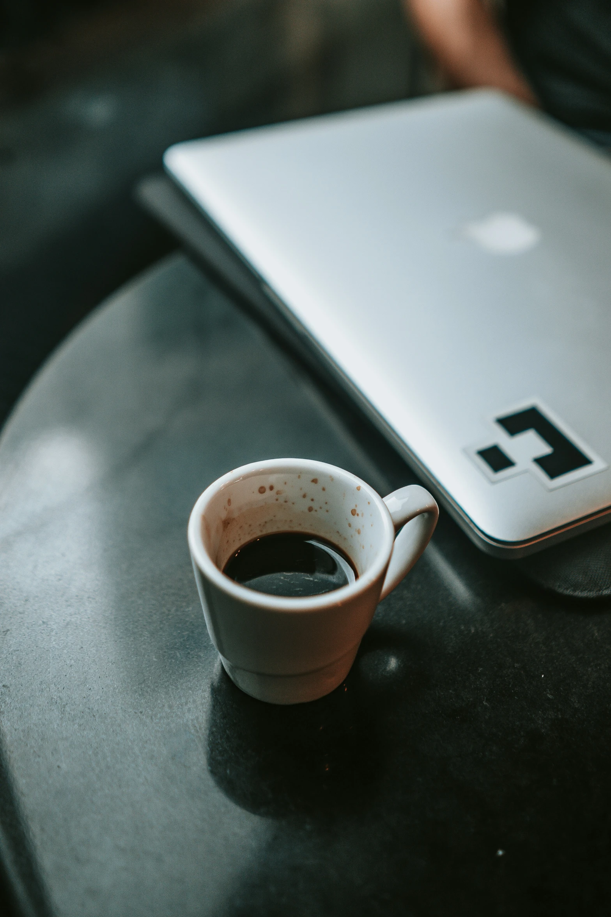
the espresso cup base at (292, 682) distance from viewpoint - 31.2 centimeters.
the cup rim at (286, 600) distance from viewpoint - 27.7 centimeters.
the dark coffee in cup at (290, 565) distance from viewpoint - 33.3 centimeters.
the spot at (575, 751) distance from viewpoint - 32.7 centimeters.
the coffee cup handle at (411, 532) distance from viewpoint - 33.5 centimeters.
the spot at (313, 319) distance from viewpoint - 44.1 centimeters.
